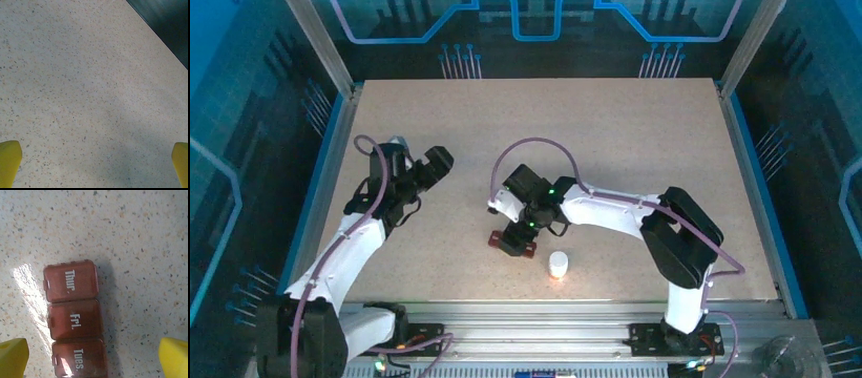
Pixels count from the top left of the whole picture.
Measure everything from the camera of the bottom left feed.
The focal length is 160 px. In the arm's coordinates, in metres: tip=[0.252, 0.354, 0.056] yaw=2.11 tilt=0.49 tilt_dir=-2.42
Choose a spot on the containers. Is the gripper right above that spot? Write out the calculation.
Containers: pixel (73, 309)
Where the gripper would land: (96, 333)
Gap right in the image ≈ -0.017 m
Gap up in the image ≈ 0.018 m
Image right, in the arm's axes = (cos(yaw), sin(yaw)) = (cos(2.11), sin(2.11)) = (-0.513, 0.858)
Image up, in the arm's axes = (-sin(yaw), cos(yaw)) = (-0.858, -0.513)
Move = gap right × image right + gap up × image up = -0.017 × (-0.513, 0.858) + 0.018 × (-0.858, -0.513) = (-0.007, -0.024) m
Target = tip + move = (0.252, 0.354) + (-0.007, -0.024) = (0.245, 0.330) m
Distance to move = √((-0.007)² + (-0.024)²) = 0.025 m
Lined up (within 0.02 m)? 0.025 ≥ 0.02, so no
